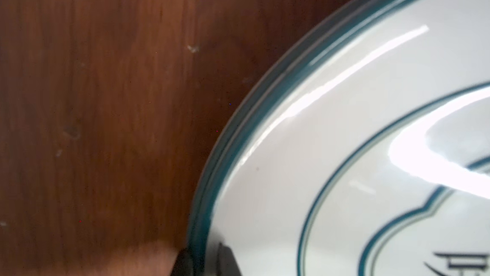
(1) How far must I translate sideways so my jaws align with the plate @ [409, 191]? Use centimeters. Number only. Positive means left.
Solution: -6.8
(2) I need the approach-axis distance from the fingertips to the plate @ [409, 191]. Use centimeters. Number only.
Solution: 0.9
